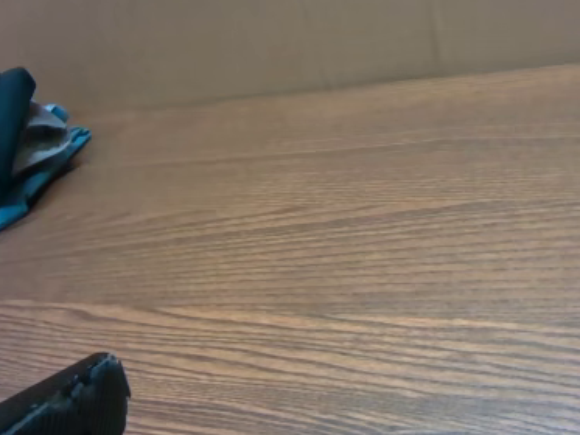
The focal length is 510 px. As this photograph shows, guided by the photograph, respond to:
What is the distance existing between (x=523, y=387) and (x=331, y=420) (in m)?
0.10

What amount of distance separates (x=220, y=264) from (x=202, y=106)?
1.198 ft

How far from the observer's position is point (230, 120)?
2.137 ft

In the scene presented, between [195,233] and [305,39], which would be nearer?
[195,233]

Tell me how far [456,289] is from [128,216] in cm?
33.6

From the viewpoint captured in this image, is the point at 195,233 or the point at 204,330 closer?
the point at 204,330

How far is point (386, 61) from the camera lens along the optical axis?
60.4cm

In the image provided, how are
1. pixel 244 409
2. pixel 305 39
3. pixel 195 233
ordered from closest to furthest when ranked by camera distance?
pixel 244 409
pixel 195 233
pixel 305 39

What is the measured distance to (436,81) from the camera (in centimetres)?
58.0

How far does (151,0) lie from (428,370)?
573mm

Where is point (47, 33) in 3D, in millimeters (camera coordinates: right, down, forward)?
(-330, -255, 733)

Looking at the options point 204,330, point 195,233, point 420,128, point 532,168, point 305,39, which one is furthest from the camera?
point 305,39

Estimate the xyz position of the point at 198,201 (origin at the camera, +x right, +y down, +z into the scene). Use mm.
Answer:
(-87, -16, 509)

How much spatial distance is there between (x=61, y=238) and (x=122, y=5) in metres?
0.33

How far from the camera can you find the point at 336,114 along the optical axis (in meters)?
0.58

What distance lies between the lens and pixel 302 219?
434 mm

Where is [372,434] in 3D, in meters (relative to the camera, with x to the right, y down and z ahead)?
(0.043, 0.112, 0.262)

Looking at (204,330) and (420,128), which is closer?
(204,330)

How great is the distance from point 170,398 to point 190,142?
14.57 inches

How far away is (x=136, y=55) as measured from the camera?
712mm

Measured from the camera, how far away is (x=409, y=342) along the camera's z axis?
0.30 metres

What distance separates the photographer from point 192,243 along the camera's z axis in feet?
1.49

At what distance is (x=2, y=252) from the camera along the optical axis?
53.4cm
